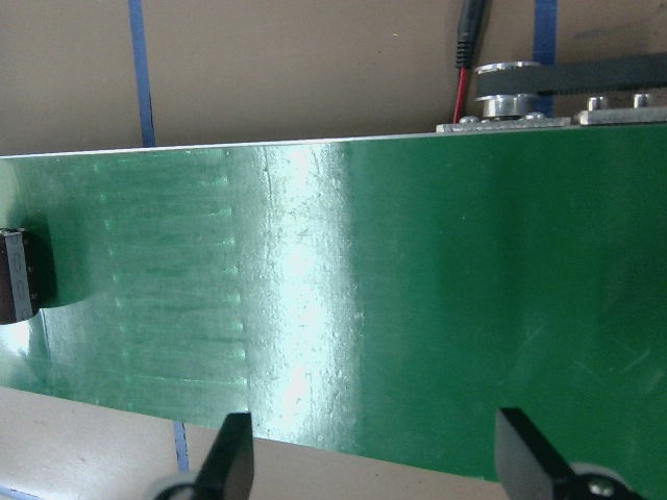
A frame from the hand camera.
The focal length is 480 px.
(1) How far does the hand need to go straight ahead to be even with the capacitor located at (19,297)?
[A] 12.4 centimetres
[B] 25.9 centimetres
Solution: A
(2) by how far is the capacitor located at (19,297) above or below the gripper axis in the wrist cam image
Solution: Up: 2.0 centimetres
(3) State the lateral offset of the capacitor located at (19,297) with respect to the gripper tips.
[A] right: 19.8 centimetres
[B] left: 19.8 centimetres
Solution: B
